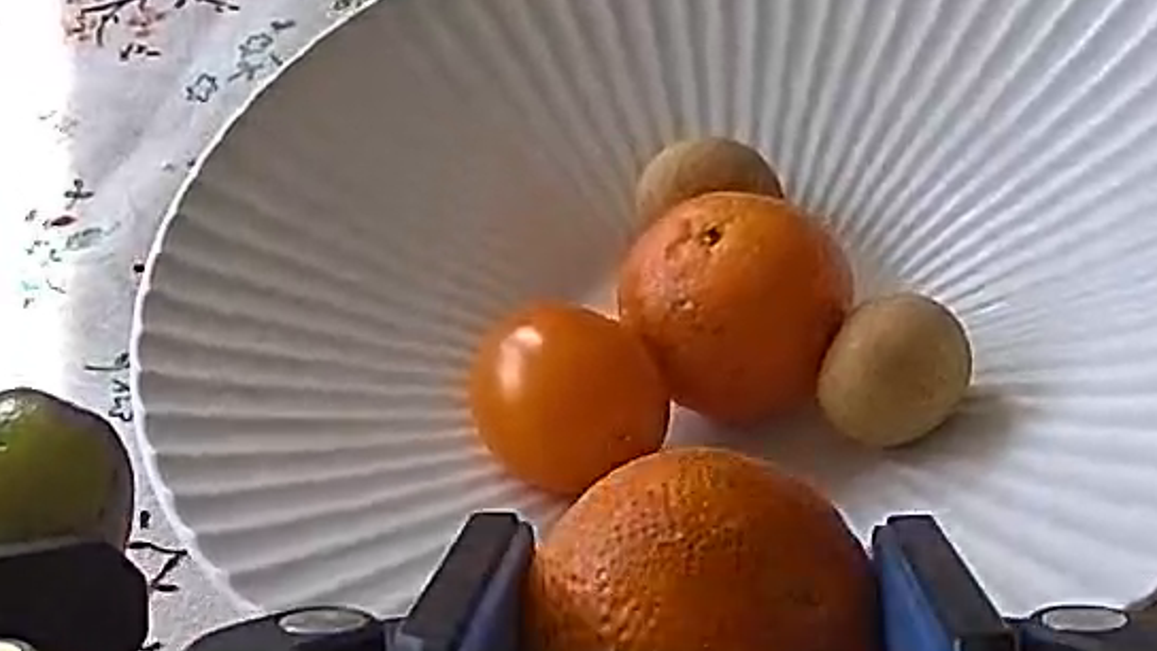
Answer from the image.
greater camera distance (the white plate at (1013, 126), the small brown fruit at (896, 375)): the white plate
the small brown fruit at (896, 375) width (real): 0.024 m
